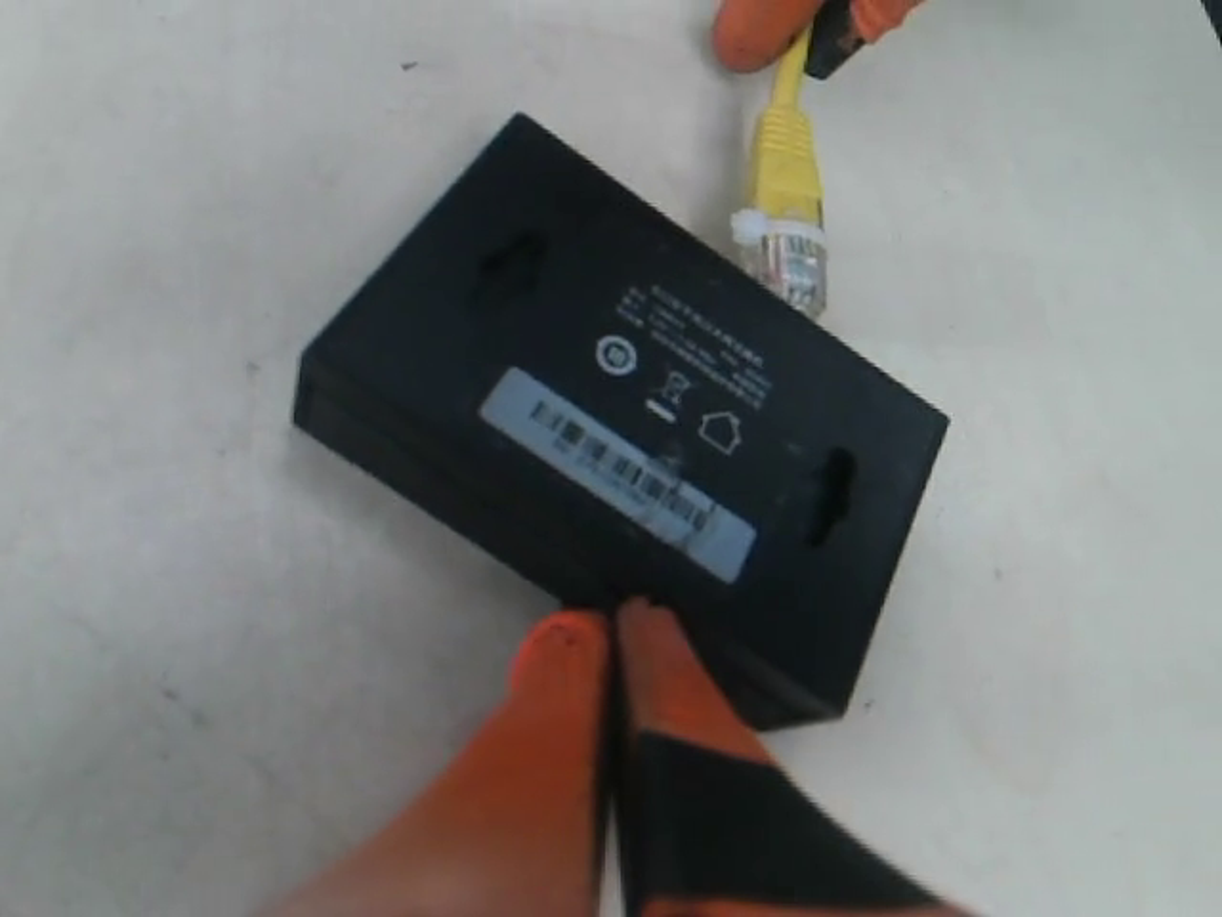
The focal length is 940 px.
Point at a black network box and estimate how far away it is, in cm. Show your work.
Pixel: (554, 371)
Edges: (392, 258), (886, 588)
Apparent size = √((886 − 392)² + (588 − 258)²) = 594 px
Real size ≈ 7.6 cm
Distance = focal length × real size / apparent size = 940 × 7.6 / 594 = 12.0 cm
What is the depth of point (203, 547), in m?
0.12
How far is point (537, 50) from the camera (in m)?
0.17
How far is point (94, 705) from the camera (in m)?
0.11
